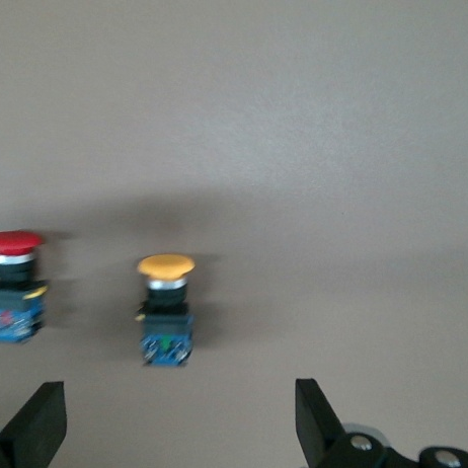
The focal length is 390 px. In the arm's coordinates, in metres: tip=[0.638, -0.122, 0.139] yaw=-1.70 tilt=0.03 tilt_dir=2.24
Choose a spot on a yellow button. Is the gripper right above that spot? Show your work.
Yellow button: pixel (165, 304)
Where the gripper would land: (194, 294)
Error right in the picture ≈ -0.019 m
Error up in the picture ≈ 0.000 m
Picture right, in the arm's axes = (cos(yaw), sin(yaw)) = (cos(-1.70), sin(-1.70)) = (-0.129, -0.992)
Picture up, in the arm's axes = (-sin(yaw), cos(yaw)) = (0.992, -0.129)
Move = error right × picture right + error up × picture up = -0.019 × (-0.129, -0.992) + 0.000 × (0.992, -0.129) = (0.002, 0.019) m
Target = tip + move = (0.638, -0.122) + (0.002, 0.019) = (0.640, -0.103) m
Distance to move = √(0.002² + 0.019²) = 0.019 m
Lined up (within 0.02 m)? 0.019 < 0.02, so yes
